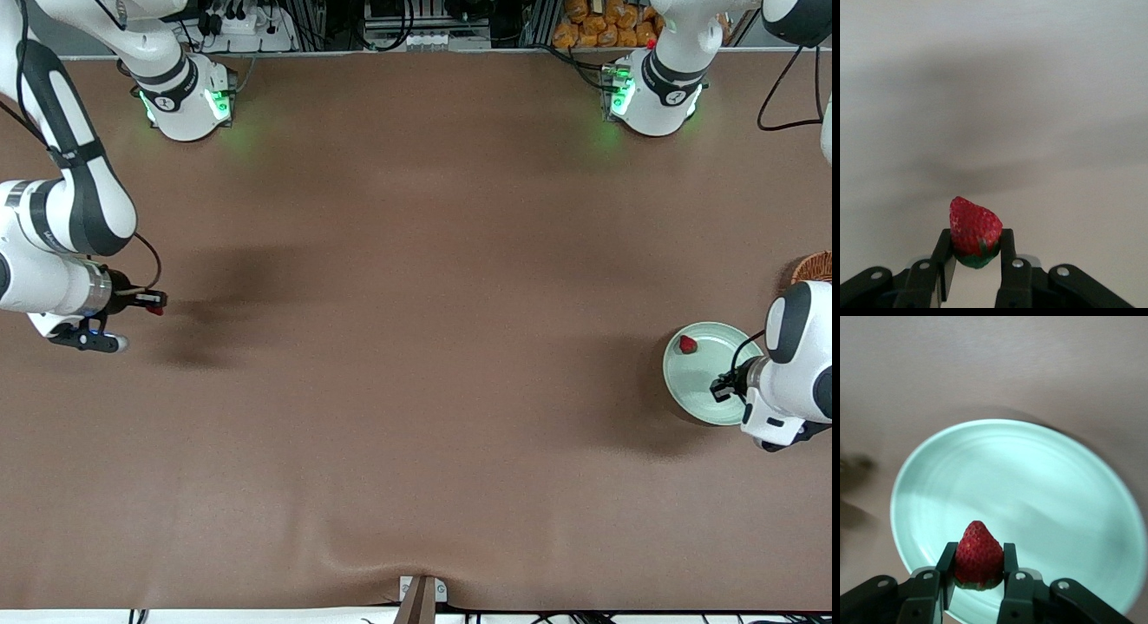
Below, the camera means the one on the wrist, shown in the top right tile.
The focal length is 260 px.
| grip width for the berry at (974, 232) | 2.8 centimetres. |
